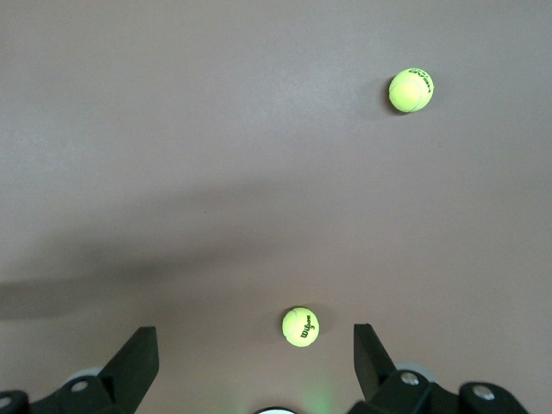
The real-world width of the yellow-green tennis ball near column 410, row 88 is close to 7 cm.
